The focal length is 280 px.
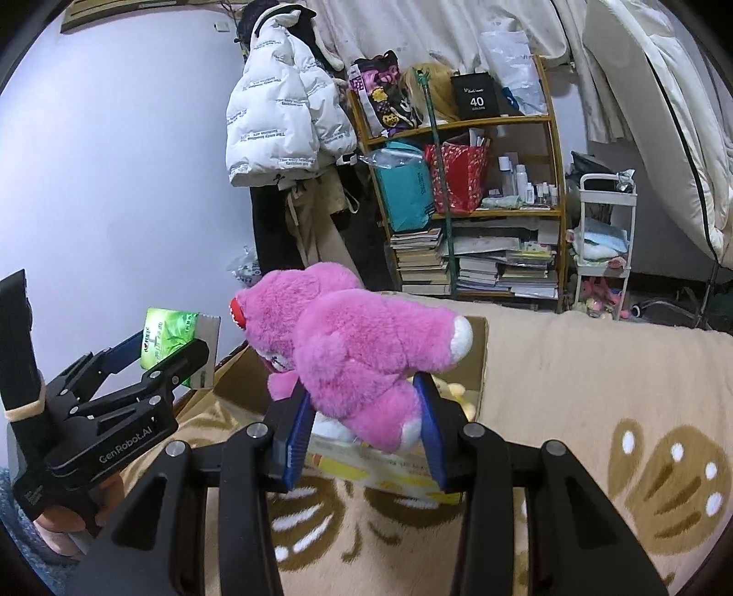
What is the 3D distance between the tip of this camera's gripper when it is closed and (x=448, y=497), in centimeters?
15.8

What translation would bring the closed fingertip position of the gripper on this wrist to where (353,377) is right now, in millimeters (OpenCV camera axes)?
(-5, -11, -30)

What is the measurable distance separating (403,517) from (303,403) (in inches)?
8.11

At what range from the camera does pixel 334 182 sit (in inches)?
41.55

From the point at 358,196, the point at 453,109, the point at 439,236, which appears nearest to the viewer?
the point at 453,109

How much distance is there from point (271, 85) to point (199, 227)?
0.658 m

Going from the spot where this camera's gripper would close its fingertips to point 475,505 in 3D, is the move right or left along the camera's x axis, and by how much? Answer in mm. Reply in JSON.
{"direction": "right", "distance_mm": 23}

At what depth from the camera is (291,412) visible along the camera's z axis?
0.085 metres

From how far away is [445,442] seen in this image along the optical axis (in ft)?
0.242

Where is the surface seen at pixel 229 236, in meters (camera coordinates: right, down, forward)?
(-0.608, -0.305, 1.138)

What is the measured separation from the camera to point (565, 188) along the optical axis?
688 mm

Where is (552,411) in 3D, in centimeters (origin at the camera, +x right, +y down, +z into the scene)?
(20.9, 11.9, 24.8)

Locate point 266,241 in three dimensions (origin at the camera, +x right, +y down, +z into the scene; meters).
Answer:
(-0.382, -0.243, 1.031)

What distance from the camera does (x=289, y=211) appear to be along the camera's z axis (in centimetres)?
101.2

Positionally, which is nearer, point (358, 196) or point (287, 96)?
point (287, 96)

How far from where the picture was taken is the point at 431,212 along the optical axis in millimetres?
979

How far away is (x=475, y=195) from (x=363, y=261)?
0.542 meters

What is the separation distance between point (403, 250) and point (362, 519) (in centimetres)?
98.5

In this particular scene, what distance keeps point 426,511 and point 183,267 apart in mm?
1180

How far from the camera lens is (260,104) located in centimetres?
66.1

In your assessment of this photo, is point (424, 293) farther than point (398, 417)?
Yes

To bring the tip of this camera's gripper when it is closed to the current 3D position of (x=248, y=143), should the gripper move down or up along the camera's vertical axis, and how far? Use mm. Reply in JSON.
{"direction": "up", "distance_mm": 509}

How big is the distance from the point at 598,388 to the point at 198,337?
410 mm

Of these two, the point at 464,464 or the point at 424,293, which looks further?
the point at 424,293

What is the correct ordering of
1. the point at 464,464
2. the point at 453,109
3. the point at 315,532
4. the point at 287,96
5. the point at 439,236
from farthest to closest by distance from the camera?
the point at 439,236 → the point at 453,109 → the point at 287,96 → the point at 315,532 → the point at 464,464

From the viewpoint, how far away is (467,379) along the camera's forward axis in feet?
0.937

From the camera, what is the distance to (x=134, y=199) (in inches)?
30.31
